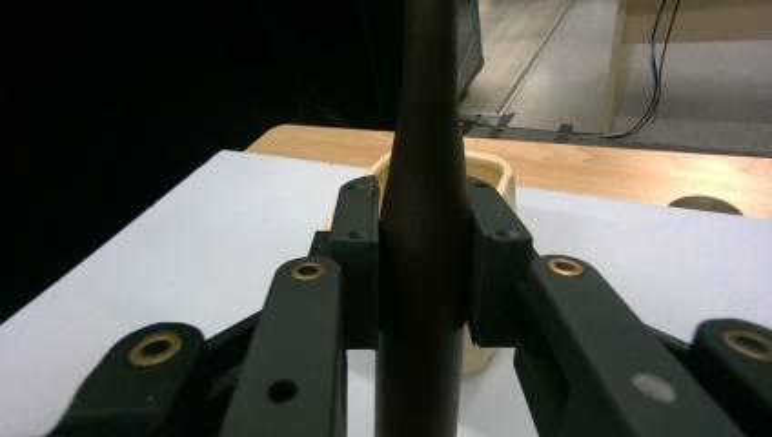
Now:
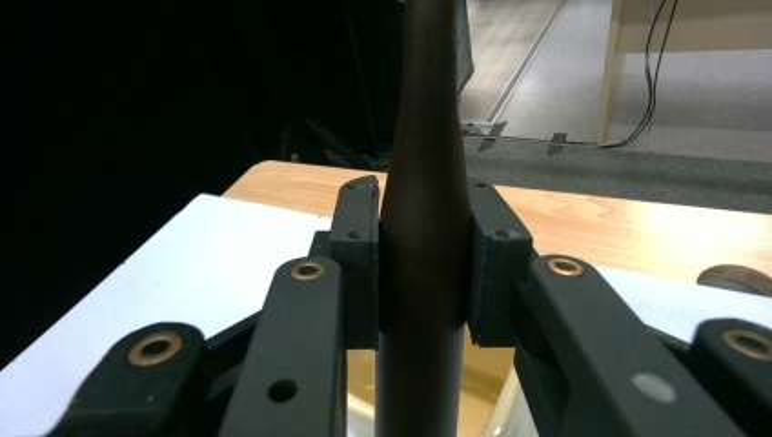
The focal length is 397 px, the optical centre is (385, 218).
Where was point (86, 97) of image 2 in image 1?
[114, 73]
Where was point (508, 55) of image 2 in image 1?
[519, 50]
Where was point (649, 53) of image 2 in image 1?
[654, 44]
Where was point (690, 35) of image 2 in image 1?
[696, 26]
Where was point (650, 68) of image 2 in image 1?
[656, 58]
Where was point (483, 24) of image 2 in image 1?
[494, 20]
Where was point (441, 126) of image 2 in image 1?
on the gripper
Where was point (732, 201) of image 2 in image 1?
hidden
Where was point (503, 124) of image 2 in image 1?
[511, 115]
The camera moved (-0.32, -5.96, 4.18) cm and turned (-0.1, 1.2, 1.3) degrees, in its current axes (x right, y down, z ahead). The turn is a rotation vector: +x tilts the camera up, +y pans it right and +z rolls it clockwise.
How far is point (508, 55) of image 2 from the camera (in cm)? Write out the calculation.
In image 1: (519, 50)
Lens distortion: small
Without the rotation = (519, 50) rotated by (0.1, -1.2, -1.3) degrees = (506, 47)
Shift in y = 47 - 55 = -8 px, too small to triangulate
Estimated depth: about 213.3 cm
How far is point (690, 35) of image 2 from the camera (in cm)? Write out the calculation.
In image 1: (696, 26)
Lens distortion: small
Without the rotation = (696, 26) rotated by (0.1, -1.2, -1.3) degrees = (679, 21)
Shift in y = 21 - 35 = -14 px
Pixels from centre = 21 - 218 = -197 px
Depth = (focal length * move down - pixels from centre * move ahead) / shift = (397 * (-5.96) - (-197) * 4.18) / (-14) = (-2366.12 - (-823.46)) / (-14) = -1542.66 / (-14) = 110.2 cm
